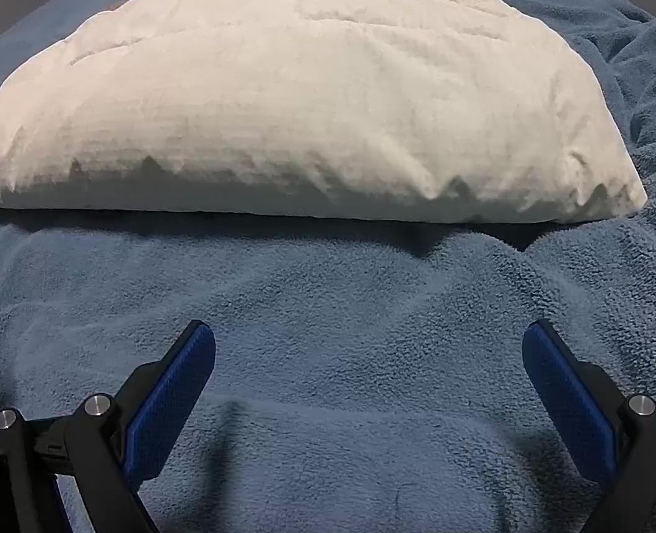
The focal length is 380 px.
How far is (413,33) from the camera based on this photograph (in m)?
0.214

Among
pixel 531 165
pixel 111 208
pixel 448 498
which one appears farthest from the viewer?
pixel 111 208

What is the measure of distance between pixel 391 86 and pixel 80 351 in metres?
0.236

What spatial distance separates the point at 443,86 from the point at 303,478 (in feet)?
0.700

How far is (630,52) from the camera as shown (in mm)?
278

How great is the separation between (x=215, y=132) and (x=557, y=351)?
18.8cm

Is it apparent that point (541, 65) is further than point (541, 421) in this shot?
Yes

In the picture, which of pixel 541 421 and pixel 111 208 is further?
pixel 111 208

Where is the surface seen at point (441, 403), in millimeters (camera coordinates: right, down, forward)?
(51, 65, 167)

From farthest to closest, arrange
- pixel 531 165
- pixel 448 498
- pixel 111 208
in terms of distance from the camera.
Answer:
1. pixel 111 208
2. pixel 531 165
3. pixel 448 498

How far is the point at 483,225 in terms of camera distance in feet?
0.689

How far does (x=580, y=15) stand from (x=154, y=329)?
582mm

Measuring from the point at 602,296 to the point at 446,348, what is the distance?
0.085 metres

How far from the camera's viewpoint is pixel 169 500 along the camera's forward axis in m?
0.137

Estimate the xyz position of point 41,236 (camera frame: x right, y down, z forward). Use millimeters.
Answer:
(-233, -15, 247)

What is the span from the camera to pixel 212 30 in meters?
0.219

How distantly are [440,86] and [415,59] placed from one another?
29 mm

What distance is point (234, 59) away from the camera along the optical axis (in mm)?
202

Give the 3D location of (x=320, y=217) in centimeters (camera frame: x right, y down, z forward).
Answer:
(-0.5, -2.9, 23.2)

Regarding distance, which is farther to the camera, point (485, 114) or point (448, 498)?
point (485, 114)

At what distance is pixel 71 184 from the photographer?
0.218 m

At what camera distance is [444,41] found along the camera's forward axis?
0.689ft

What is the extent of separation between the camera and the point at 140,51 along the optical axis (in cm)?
21.5
